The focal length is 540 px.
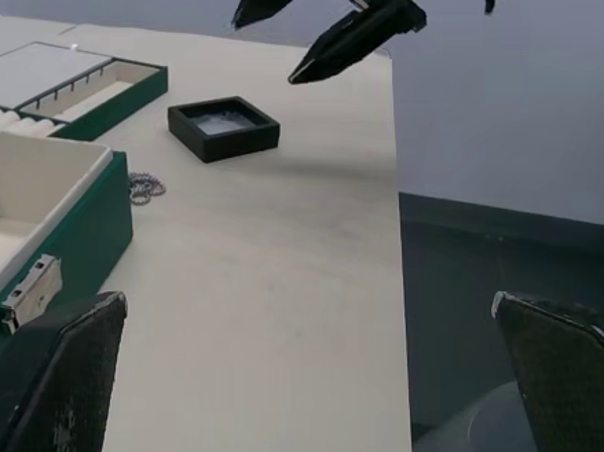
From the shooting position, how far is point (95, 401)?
0.080 meters

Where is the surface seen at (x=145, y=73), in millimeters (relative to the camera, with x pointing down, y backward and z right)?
(-146, -517, -151)

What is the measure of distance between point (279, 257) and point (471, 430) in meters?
0.222

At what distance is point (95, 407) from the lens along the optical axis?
8.0cm

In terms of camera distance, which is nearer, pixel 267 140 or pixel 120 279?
pixel 120 279

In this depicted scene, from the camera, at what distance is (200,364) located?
0.244m

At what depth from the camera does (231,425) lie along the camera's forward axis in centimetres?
21.9

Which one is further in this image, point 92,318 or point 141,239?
point 141,239

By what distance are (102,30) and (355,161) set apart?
0.431 meters

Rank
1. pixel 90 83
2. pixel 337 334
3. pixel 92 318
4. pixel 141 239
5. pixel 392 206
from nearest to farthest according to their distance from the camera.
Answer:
pixel 92 318 → pixel 337 334 → pixel 141 239 → pixel 392 206 → pixel 90 83

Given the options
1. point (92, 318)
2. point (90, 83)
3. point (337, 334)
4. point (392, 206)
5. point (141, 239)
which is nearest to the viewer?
point (92, 318)

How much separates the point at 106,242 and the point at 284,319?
99 mm

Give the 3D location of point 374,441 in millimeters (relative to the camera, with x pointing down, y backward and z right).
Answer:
(89, -222, 30)

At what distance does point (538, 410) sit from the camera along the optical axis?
8.7cm

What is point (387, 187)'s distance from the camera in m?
0.401

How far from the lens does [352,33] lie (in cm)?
35.9

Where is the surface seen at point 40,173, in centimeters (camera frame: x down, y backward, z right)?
(-2.8, -28.2, -14.0)

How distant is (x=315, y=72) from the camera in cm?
37.6

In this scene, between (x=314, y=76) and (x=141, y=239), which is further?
(x=314, y=76)

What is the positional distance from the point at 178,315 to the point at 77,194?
77mm

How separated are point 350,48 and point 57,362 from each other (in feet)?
1.090

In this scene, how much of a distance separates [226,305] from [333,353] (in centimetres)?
6.2

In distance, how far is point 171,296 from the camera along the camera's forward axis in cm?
28.1
